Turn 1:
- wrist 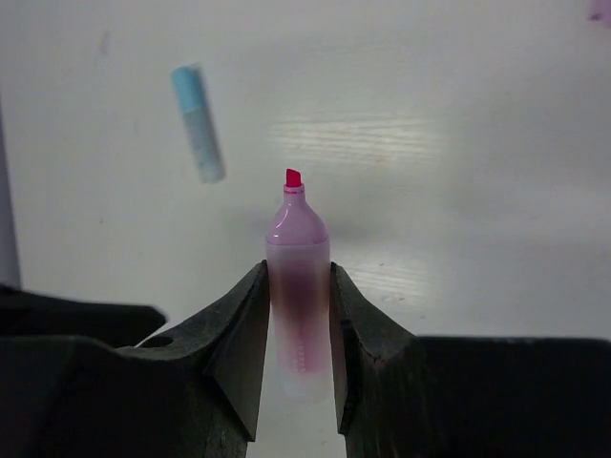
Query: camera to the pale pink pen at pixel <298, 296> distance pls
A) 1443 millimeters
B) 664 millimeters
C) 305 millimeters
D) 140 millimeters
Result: D) 140 millimeters
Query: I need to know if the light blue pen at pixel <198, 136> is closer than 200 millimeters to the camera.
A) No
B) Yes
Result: A) No
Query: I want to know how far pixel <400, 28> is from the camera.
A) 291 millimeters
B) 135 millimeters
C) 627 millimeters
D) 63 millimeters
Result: A) 291 millimeters
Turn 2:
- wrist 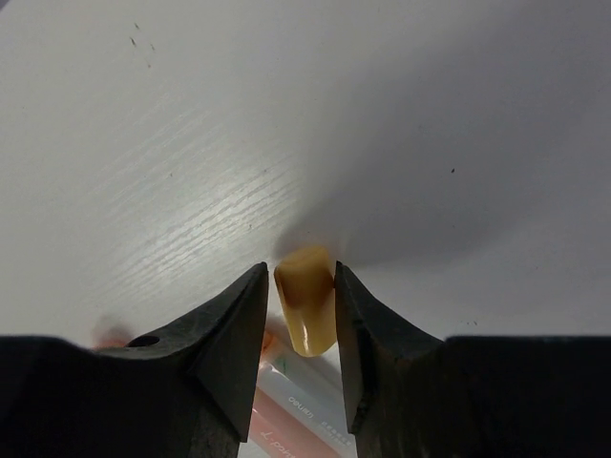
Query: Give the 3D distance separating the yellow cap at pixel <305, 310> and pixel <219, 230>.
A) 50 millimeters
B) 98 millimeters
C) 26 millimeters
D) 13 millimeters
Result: A) 50 millimeters
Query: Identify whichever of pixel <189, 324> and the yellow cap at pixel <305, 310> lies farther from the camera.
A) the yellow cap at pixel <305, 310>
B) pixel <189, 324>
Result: A) the yellow cap at pixel <305, 310>
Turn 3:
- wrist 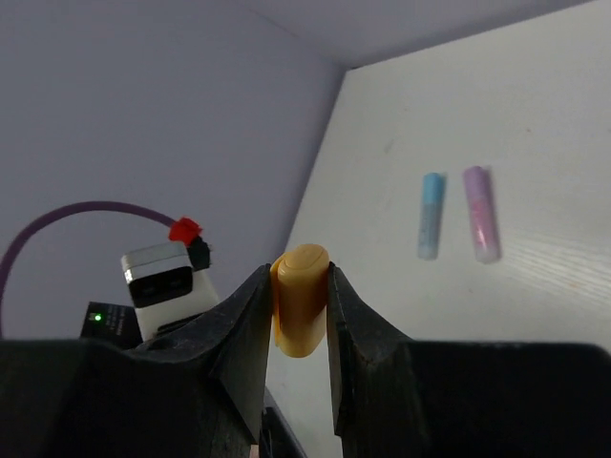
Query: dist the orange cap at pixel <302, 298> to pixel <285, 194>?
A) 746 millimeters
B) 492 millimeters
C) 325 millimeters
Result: A) 746 millimeters
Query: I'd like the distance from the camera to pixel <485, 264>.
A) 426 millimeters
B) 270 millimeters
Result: A) 426 millimeters
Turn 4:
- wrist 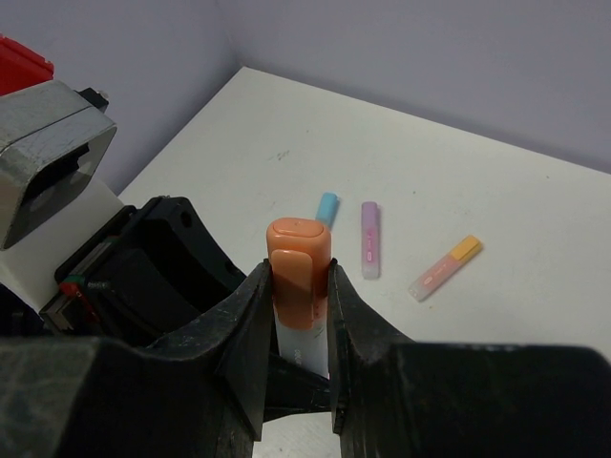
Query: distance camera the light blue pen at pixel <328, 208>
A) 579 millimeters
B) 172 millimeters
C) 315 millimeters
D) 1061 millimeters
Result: A) 579 millimeters
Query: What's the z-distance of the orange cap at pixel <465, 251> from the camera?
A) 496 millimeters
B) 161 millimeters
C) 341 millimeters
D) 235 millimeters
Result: A) 496 millimeters
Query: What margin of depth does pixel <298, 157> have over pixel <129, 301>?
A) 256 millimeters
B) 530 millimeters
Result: B) 530 millimeters
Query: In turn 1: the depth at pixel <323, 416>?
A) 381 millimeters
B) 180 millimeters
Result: A) 381 millimeters
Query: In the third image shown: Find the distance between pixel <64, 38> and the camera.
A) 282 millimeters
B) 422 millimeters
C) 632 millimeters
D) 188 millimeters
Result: C) 632 millimeters
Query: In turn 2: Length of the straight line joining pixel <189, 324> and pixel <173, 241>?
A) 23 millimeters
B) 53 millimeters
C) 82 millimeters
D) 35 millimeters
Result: C) 82 millimeters
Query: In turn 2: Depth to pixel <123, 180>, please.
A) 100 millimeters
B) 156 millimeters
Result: B) 156 millimeters
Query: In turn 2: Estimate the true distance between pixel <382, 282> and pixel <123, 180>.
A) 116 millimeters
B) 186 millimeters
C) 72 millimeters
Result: A) 116 millimeters
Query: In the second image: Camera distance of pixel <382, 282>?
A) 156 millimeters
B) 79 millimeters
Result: A) 156 millimeters
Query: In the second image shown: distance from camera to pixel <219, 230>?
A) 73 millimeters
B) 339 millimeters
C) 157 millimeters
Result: C) 157 millimeters
